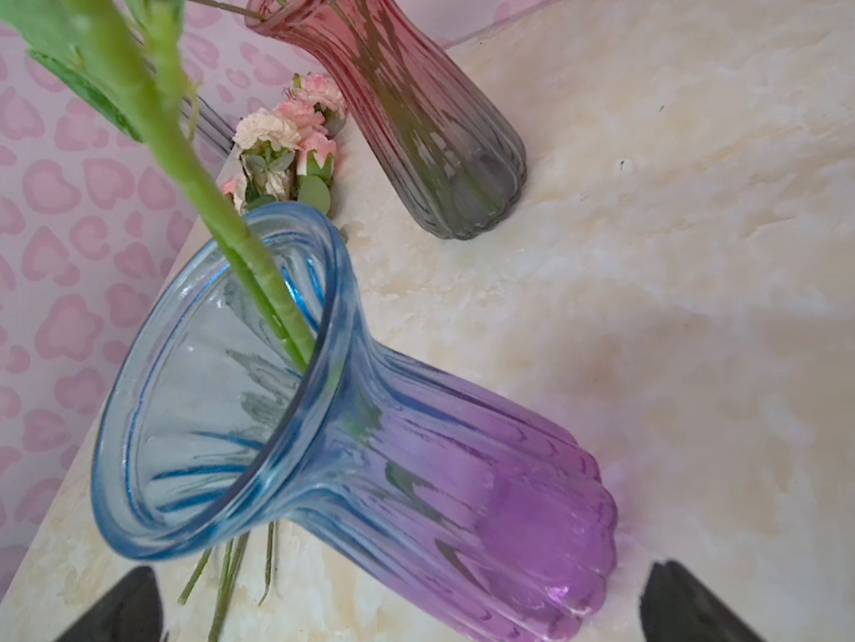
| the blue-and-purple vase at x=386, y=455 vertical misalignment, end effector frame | down by 3 centimetres |
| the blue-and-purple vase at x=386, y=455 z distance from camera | 17 centimetres |
